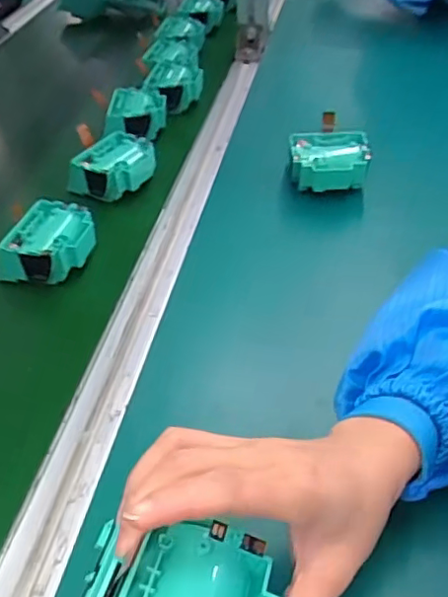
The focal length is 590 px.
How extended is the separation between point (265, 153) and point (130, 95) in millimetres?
225

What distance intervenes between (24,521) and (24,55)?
2.957 feet

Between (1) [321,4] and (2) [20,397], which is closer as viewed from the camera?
(2) [20,397]

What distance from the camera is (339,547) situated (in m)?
0.248

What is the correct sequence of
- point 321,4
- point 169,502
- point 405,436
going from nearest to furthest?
point 169,502, point 405,436, point 321,4

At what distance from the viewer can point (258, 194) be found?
908 millimetres

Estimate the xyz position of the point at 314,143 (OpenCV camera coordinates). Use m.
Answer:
(0.089, -0.152, 0.591)

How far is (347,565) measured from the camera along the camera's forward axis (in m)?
0.249

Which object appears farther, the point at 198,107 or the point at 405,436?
the point at 198,107

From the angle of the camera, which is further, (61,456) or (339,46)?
(339,46)

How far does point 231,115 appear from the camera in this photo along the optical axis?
73.1 cm

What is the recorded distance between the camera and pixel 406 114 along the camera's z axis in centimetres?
92.6

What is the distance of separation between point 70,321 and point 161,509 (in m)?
0.561

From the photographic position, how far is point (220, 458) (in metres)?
0.242

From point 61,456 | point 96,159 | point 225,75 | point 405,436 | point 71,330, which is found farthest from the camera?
point 225,75

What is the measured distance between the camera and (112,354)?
0.450 metres

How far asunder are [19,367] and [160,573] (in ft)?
1.903

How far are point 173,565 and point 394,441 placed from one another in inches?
4.71

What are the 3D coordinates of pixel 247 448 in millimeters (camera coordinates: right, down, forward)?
(10, 64, 253)

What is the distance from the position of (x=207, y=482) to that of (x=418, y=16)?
0.941 meters

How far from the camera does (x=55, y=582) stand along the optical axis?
32.6 cm

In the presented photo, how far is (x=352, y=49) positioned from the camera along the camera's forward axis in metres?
0.878

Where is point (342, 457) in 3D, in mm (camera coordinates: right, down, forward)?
(52, 70, 261)
